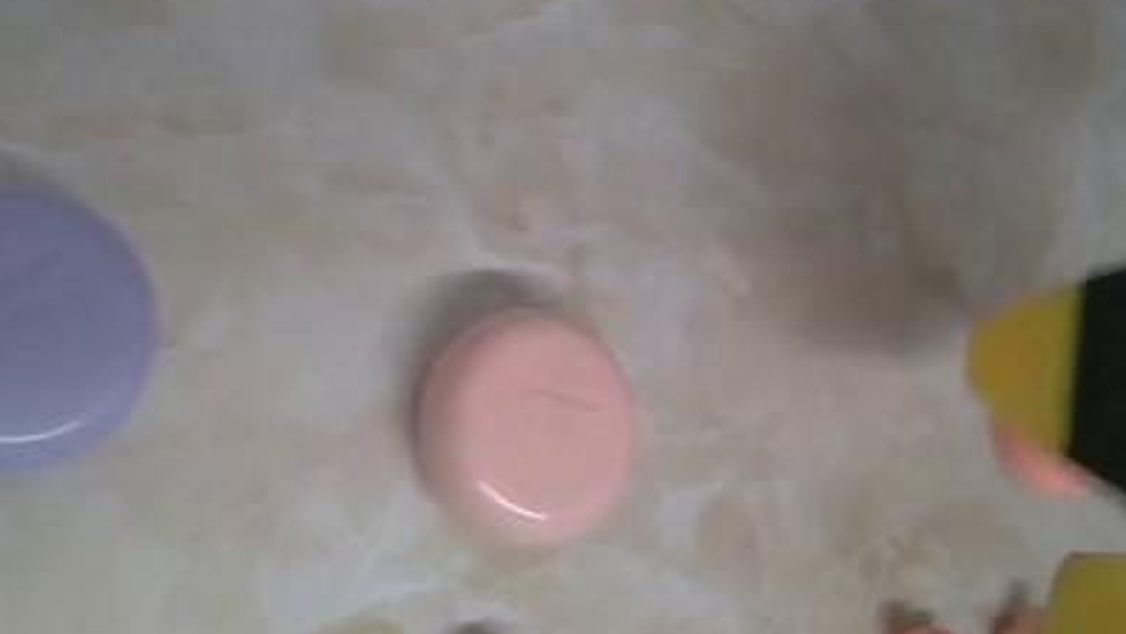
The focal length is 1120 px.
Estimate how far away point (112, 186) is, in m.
0.219
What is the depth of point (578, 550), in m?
0.251
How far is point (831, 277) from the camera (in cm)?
31.2
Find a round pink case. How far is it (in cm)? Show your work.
Position in the image: (527, 422)
Endpoints: (526, 308), (526, 544)
Size in the image = 544 − 308 = 236 px
Physical size ≈ 4.8 cm
Distance = focal length × physical size ÷ size in the image = 1120 × 4.8 ÷ 236 = 22.8 cm
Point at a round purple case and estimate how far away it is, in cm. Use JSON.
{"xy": [7, 328], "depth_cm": 18.5}
